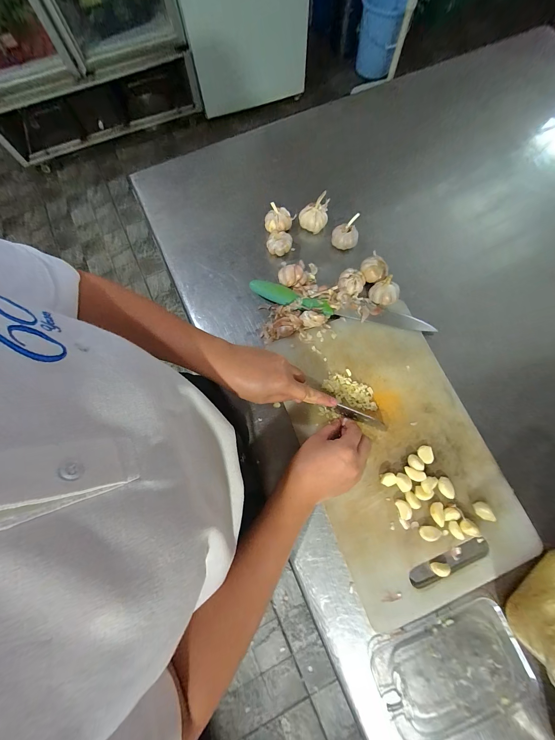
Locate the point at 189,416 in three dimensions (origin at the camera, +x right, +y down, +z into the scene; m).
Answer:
(-0.080, 0.042, 0.237)

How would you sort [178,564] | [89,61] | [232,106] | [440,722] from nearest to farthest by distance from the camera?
[178,564], [440,722], [89,61], [232,106]

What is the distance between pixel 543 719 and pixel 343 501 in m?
0.311

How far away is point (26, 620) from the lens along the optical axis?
4.49 inches

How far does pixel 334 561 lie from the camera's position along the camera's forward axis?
0.343 metres

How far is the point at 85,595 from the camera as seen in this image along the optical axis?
129mm

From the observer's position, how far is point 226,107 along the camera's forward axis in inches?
77.93

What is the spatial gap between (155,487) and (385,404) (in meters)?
0.325

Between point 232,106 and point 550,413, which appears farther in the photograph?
point 232,106

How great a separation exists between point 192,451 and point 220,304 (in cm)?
29.6

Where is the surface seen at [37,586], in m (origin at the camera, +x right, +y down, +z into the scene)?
(-0.109, 0.098, 0.118)

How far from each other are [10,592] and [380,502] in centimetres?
36.0

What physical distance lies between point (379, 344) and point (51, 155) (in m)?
2.470

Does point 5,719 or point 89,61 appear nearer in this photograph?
point 5,719

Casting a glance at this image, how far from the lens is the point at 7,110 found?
1.477 meters

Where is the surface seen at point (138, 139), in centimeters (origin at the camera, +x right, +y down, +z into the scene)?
(-97.5, -162.1, 182.2)

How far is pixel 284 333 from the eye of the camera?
0.405m

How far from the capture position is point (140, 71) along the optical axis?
1562mm

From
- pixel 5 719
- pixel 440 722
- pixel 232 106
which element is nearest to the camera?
pixel 5 719

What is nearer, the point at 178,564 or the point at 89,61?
the point at 178,564

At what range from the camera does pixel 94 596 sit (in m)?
0.131

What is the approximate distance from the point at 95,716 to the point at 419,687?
369 millimetres

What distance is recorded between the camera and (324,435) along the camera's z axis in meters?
0.340
